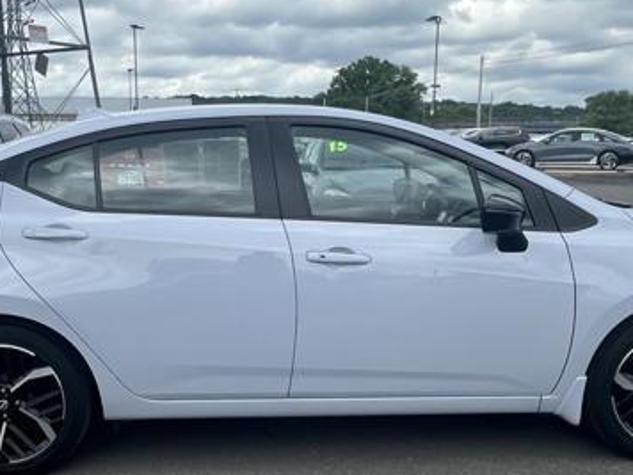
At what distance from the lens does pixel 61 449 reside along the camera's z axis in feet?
12.0

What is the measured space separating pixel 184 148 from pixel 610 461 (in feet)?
7.92

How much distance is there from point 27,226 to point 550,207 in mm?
2295

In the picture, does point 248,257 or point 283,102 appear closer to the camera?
point 248,257

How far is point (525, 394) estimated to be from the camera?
390 centimetres

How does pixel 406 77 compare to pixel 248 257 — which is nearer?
pixel 248 257

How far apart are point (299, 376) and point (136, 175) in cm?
113

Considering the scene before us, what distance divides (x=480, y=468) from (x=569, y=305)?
83 cm

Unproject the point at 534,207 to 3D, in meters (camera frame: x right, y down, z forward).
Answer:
(0.98, -0.13, 3.93)

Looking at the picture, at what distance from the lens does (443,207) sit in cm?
389

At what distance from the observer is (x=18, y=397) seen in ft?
11.8

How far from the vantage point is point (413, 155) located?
3.94 m

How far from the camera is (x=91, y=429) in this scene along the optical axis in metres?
4.25

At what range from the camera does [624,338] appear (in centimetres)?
387

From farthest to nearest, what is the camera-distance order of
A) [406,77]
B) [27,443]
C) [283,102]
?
[406,77], [283,102], [27,443]

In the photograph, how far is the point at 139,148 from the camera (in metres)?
3.81

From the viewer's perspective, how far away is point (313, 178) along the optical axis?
3831mm

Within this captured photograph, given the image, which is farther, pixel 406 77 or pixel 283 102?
pixel 406 77

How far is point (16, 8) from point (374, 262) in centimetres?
2225

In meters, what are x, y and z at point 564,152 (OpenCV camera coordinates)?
(9.88, -3.37, 35.02)

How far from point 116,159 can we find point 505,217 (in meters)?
1.71

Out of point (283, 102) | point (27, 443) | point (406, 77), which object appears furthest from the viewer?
point (406, 77)

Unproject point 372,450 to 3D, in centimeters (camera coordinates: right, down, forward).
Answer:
(27, 102, 405)
